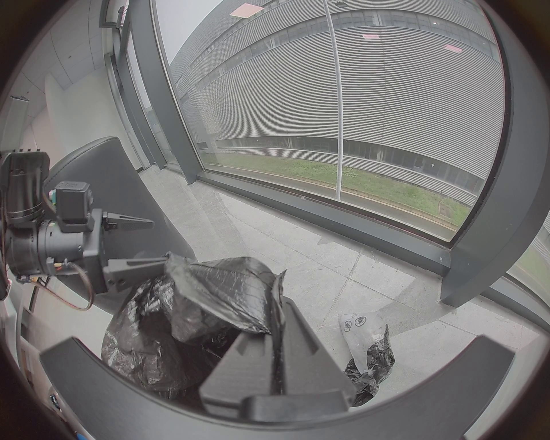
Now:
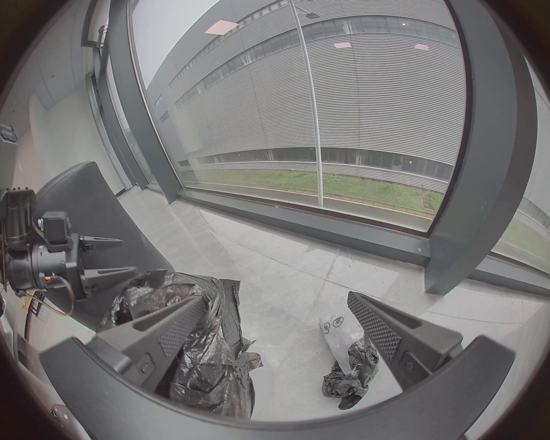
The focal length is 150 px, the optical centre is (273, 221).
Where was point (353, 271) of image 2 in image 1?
[375, 272]
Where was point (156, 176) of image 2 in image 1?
[177, 155]
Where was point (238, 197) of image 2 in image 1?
[261, 184]
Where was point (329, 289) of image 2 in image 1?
[351, 287]
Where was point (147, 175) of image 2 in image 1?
[166, 155]
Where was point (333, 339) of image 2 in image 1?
[353, 338]
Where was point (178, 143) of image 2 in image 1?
[200, 124]
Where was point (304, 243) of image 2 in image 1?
[328, 238]
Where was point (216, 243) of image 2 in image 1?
[237, 229]
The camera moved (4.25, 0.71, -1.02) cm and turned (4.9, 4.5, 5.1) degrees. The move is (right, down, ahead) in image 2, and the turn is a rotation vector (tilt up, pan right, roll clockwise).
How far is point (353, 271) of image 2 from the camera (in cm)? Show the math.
In image 1: (375, 272)
Lens distortion: too large to triangulate
Estimated depth ≈ 35.0 cm
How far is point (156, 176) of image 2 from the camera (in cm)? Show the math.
In image 1: (177, 155)
Lens distortion: too large to triangulate
Estimated depth ≈ 84.8 cm
